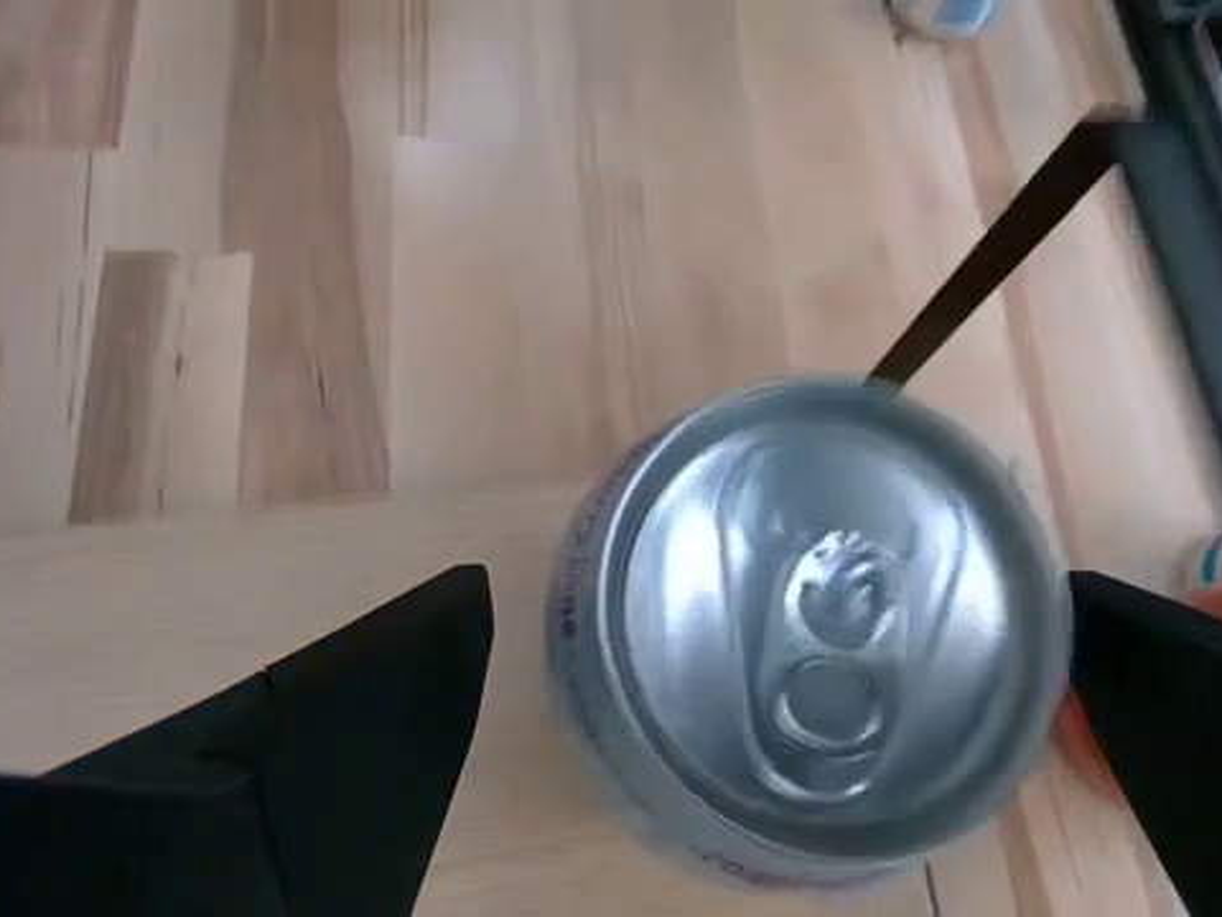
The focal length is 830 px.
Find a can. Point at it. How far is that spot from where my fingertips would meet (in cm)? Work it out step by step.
Where the fingertips would meet: pixel (798, 599), depth ≈ 10.9 cm
Can: pixel (808, 625), depth ≈ 9.3 cm
Ahead = object depth - fingertip depth = 9.3 - 10.9 = -1.6 cm
Right of the fingertips ≈ -0.1 cm
Down from the fingertips ≈ 0.0 cm
Straight-line distance = √(ahead² + right² + down²) = √((-1.6)² + (-0.1)² + 0.0²) = 1.6 cm
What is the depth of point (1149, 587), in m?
0.290
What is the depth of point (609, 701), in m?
0.088
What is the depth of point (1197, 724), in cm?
8.1
